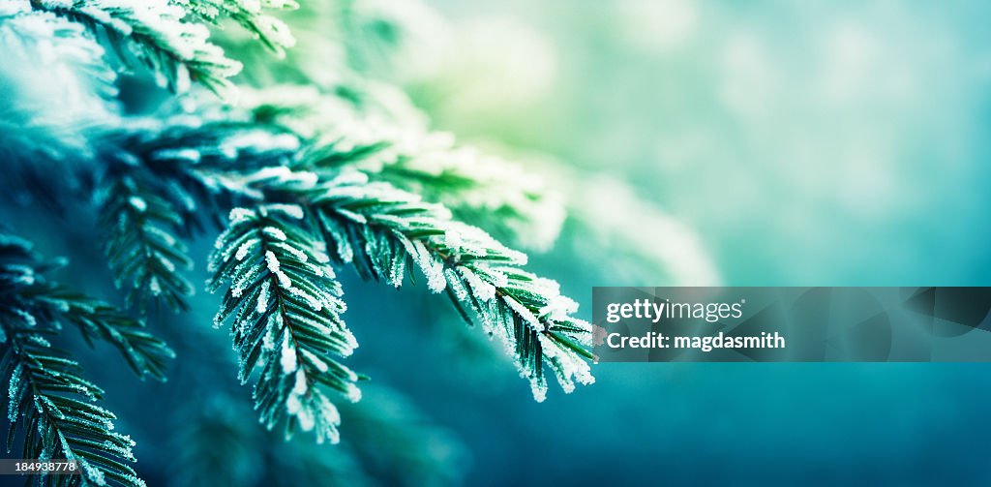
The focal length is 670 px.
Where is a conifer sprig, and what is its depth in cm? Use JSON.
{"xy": [457, 272], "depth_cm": 19.6}
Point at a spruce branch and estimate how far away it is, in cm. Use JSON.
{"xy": [411, 159], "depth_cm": 26.4}
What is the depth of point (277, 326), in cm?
18.3
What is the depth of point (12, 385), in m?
0.192
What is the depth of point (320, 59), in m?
0.381
